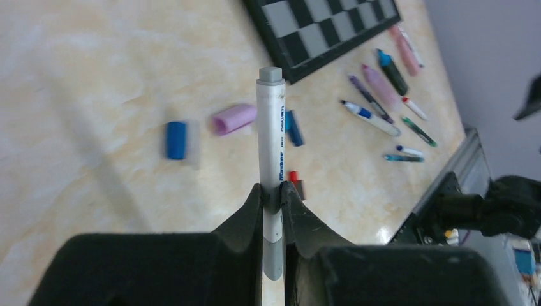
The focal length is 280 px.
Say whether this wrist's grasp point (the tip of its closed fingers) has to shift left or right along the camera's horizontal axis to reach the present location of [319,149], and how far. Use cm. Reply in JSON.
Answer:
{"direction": "right", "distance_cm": 5.5}

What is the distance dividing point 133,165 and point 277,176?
137mm

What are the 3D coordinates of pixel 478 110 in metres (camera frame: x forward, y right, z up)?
(0.673, 0.501, 0.105)

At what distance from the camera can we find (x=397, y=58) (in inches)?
19.46

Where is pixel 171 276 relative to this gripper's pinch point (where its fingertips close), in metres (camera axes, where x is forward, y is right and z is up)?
(-0.116, -0.013, 0.004)

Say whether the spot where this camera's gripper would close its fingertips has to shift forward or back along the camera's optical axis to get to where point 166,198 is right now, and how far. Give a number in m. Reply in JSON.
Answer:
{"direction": "forward", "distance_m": 0.080}

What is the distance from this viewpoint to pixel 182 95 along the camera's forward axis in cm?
24.8

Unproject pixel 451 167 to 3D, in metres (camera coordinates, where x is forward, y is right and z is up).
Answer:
(0.579, 0.373, -0.030)

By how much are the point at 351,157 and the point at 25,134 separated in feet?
1.108

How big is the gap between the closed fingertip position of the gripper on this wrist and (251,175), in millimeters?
134

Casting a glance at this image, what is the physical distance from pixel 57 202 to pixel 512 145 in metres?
0.863

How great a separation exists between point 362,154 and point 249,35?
22.5 centimetres

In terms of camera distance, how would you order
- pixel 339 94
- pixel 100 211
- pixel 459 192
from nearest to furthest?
pixel 100 211 → pixel 339 94 → pixel 459 192

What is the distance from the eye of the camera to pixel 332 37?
0.355 metres

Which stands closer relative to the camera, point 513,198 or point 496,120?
point 513,198

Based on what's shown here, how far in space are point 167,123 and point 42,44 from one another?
0.097 m

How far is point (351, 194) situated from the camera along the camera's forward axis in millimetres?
372

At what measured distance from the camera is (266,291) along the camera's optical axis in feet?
0.904

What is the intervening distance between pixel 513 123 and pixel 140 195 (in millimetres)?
791

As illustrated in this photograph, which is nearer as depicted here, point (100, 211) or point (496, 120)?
point (100, 211)

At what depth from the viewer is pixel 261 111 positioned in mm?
125

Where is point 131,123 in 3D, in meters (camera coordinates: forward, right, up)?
(0.220, -0.115, 0.023)

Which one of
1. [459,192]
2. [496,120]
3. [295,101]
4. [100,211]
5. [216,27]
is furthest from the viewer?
[496,120]

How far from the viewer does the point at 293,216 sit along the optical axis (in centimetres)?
9.5

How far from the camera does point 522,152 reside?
0.648m

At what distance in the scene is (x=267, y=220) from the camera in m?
0.149

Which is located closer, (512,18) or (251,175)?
(251,175)
